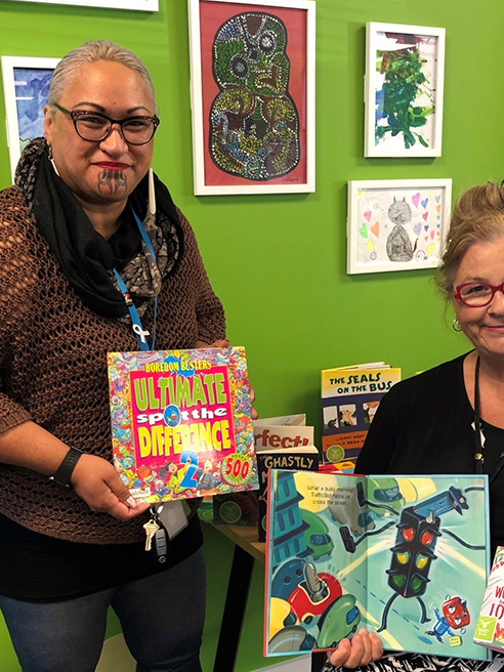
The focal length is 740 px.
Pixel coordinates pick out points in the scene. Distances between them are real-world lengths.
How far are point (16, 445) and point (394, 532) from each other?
0.69m

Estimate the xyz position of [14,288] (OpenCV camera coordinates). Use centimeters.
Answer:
(-40, -8, 127)

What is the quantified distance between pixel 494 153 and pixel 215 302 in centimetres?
129

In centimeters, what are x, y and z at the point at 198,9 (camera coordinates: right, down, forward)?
(-14, -83, 195)

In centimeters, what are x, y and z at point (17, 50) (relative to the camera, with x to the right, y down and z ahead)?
(-55, -67, 180)

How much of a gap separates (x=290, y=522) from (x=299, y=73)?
132 centimetres

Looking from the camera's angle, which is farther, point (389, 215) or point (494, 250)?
point (389, 215)

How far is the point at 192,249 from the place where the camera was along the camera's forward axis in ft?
5.32

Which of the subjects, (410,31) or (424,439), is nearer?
(424,439)

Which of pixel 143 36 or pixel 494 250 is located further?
pixel 143 36

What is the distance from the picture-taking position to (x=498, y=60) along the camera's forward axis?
243cm

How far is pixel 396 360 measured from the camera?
243 cm

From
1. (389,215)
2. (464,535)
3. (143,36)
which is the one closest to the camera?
(464,535)

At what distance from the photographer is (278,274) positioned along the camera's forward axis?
2.18m

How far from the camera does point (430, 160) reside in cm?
238

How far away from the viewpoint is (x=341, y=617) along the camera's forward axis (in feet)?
4.37

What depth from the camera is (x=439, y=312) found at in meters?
2.49

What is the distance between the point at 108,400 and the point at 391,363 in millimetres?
1283

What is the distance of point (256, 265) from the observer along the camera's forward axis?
2.14 m

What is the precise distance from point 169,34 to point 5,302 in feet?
3.33

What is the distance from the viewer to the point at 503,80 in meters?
2.45

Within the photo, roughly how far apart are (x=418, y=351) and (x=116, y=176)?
1.44 meters

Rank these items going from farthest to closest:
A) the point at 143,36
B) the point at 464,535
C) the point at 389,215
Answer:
the point at 389,215 → the point at 143,36 → the point at 464,535
